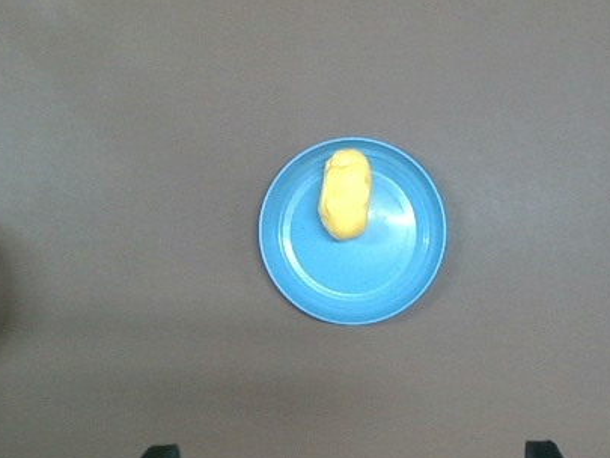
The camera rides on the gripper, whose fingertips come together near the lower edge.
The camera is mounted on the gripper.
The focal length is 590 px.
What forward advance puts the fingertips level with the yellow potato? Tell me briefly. 42.8 cm forward.
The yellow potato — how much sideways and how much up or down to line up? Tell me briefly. You'd go 3.0 cm to the left and 6.5 cm up.
